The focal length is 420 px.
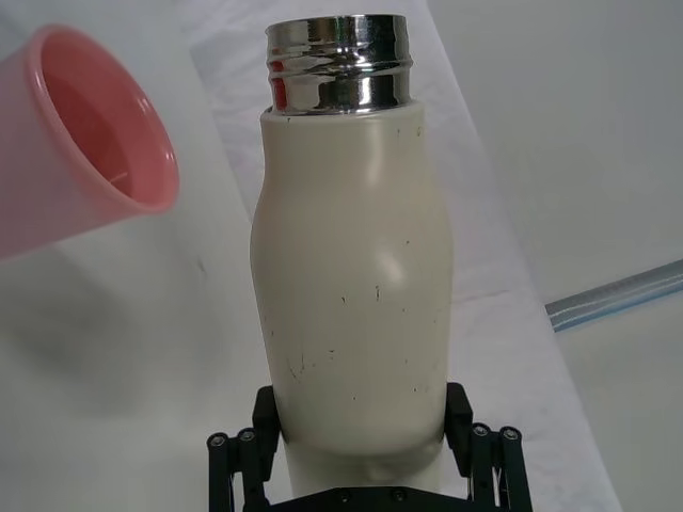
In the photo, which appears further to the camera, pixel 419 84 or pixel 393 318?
pixel 419 84

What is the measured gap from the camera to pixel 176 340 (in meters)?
0.280

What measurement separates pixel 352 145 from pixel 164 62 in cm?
42.4

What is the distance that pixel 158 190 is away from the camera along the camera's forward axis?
6.64 inches

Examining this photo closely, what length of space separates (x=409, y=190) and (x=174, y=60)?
1.506 feet

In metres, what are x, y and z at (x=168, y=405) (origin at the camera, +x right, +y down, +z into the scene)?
(-0.105, 0.085, 0.248)

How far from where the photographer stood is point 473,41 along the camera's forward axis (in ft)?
2.174

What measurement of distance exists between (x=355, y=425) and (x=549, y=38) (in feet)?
2.392

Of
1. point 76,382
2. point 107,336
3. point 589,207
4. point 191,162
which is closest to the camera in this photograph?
point 76,382

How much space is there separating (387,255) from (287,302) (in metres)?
0.032

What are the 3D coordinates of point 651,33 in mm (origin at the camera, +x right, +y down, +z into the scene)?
(472, -353, 642)

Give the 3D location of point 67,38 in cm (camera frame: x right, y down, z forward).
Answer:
(-9.0, -7.3, 13.5)

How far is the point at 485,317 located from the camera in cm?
53.8

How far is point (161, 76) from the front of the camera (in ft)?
1.373

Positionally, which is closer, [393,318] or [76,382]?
[393,318]

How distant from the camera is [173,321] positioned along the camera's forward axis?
285 mm

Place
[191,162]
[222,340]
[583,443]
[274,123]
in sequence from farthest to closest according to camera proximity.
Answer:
1. [583,443]
2. [191,162]
3. [222,340]
4. [274,123]

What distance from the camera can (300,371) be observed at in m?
0.132

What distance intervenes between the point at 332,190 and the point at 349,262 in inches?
0.77

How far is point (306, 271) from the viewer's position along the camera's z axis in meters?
0.115

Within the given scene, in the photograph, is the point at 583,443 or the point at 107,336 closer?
the point at 107,336

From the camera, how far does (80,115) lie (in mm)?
165

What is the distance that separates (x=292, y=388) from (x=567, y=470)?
544mm
